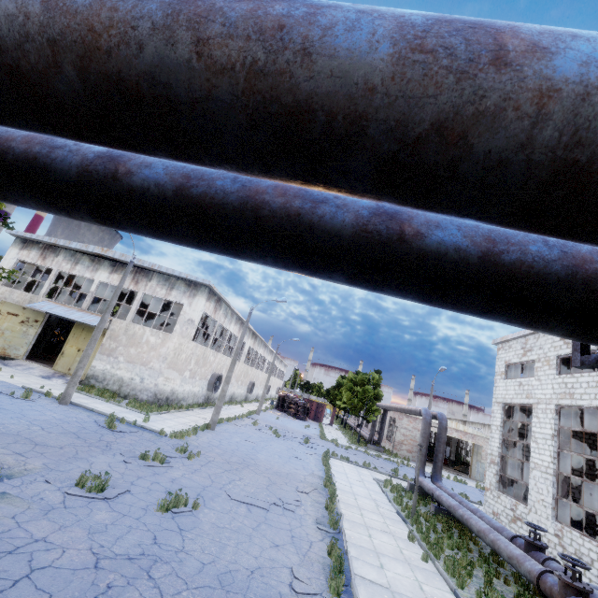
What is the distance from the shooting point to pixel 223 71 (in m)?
0.92

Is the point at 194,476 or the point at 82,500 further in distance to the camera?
the point at 194,476

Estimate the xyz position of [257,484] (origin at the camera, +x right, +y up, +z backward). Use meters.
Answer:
(-1.74, -7.74, -12.48)

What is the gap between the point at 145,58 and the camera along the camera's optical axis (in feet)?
3.15

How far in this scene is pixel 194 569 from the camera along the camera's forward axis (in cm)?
632

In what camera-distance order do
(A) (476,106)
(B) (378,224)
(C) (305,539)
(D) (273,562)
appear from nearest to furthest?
1. (A) (476,106)
2. (B) (378,224)
3. (D) (273,562)
4. (C) (305,539)

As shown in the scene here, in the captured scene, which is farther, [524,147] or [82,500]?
[82,500]

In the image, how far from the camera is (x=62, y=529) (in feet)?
20.8

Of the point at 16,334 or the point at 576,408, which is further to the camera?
the point at 16,334

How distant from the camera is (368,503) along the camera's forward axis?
14.4 metres

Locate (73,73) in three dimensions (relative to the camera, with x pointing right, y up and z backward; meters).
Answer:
(-0.78, 0.78, -1.03)

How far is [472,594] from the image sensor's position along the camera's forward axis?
8.67 metres

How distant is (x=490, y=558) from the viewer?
437 inches

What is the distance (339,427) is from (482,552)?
39704mm

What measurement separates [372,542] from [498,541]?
14.3 ft

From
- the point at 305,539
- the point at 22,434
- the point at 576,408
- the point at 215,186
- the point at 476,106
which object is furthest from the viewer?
the point at 576,408

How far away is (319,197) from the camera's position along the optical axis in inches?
72.6

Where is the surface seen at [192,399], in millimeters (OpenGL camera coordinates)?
(-9643, -9133, -27188)

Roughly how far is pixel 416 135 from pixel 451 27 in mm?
293

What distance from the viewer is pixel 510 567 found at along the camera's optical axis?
38.0ft

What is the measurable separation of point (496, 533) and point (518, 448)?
432 inches

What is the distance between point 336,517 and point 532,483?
1113 centimetres

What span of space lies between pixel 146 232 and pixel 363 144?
1739mm
